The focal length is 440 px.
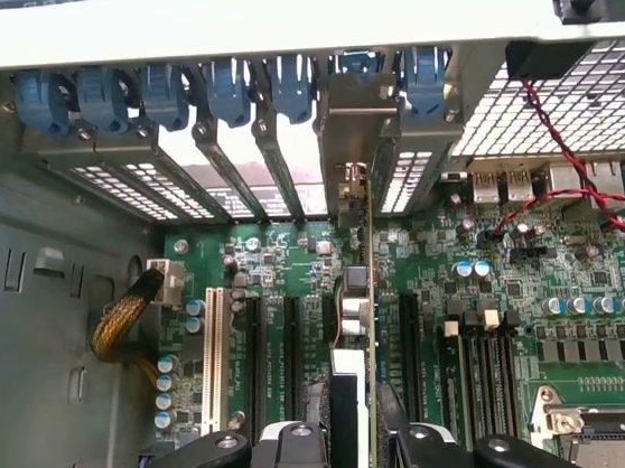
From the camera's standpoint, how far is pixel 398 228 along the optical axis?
0.25 m

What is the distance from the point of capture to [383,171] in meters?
0.17

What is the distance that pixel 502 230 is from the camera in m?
0.22

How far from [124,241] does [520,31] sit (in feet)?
0.64

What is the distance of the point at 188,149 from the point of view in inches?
6.17

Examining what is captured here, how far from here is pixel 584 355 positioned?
0.720ft

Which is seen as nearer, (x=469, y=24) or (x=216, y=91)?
(x=469, y=24)

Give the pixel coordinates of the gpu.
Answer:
[369,293]

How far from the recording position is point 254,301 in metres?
0.24

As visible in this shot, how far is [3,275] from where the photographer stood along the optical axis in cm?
14.5

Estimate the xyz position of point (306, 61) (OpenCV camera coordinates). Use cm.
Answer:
(-0.2, -5.2, 13.2)

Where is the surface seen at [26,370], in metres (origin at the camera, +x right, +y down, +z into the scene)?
(-0.100, 0.048, 0.154)

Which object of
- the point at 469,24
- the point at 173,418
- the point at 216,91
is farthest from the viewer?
the point at 173,418

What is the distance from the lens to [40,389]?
0.16 m

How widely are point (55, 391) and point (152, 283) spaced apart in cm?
5.5

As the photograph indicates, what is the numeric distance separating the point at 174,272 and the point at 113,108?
0.12m

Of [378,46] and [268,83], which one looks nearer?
[378,46]

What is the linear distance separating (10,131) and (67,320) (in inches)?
2.99

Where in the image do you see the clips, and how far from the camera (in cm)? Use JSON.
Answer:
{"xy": [227, 91], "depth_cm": 13.3}
